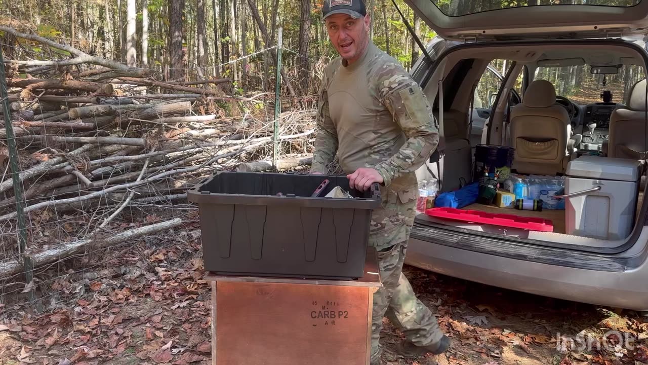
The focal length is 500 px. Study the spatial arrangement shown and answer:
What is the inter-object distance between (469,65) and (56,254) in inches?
152

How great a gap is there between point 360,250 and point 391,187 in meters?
0.77

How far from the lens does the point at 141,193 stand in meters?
5.39

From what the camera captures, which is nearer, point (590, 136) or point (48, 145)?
point (48, 145)

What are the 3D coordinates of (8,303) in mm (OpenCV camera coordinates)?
(-2367, 911, 3727)

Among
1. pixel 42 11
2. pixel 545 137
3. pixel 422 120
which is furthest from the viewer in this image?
pixel 42 11

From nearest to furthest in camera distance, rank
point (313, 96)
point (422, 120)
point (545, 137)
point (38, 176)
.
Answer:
point (422, 120), point (38, 176), point (545, 137), point (313, 96)

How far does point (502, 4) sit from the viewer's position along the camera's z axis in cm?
332

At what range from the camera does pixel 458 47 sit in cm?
384

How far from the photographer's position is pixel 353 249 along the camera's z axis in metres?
1.91

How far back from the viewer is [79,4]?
18.8 meters

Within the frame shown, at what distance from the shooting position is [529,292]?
3180 millimetres

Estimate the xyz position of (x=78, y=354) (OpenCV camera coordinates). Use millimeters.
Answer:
(-1563, 1090, 3156)

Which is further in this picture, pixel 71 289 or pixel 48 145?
pixel 48 145

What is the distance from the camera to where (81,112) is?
5000mm

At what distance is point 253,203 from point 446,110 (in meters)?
3.26

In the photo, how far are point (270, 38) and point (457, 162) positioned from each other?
14.9m

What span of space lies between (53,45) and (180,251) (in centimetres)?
251

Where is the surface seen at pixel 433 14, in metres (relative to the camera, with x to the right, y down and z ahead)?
(0.78, -1.18, 3.51)

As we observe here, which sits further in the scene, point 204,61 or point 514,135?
point 204,61

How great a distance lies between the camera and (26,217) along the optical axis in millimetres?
4289

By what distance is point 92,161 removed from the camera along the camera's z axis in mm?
4949

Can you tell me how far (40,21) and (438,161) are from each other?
45.2ft
